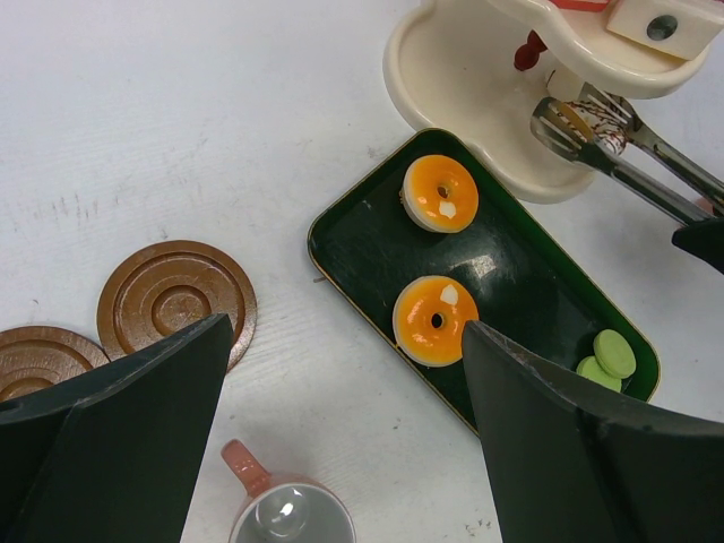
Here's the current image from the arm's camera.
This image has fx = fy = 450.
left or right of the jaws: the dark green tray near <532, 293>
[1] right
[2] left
1
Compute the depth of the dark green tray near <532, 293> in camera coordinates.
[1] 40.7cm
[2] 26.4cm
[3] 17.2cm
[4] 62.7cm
1
